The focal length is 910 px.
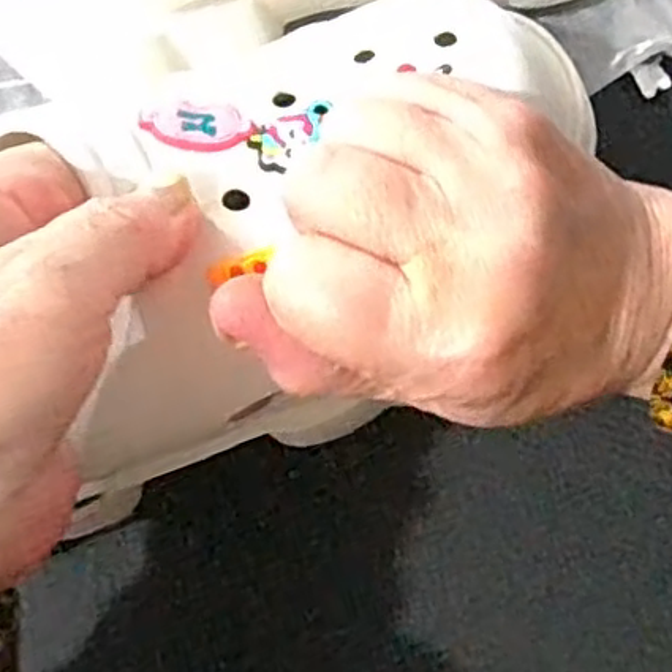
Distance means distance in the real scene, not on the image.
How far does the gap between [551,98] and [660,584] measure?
6.06 inches

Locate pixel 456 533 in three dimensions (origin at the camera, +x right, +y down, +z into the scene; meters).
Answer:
(0.039, 0.061, 0.304)

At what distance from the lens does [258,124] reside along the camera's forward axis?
0.801 feet

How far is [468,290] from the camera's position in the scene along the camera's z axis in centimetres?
18.7

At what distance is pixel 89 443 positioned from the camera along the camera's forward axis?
0.236 meters

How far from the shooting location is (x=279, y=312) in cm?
19.9

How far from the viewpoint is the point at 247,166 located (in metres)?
0.242

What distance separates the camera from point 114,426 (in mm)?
238

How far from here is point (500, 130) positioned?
197mm

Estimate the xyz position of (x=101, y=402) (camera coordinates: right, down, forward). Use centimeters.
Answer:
(-5.7, 1.5, 23.4)

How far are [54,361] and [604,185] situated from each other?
0.436ft

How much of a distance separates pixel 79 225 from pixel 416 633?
168 millimetres

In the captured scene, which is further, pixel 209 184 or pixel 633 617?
pixel 633 617

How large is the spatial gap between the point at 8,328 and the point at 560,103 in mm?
166

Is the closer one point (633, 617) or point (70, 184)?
point (70, 184)

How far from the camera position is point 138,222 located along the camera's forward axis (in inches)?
8.49

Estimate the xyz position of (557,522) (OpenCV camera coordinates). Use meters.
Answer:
(0.071, 0.058, 0.303)

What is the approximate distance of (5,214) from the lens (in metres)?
0.208

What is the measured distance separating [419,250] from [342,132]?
0.126ft
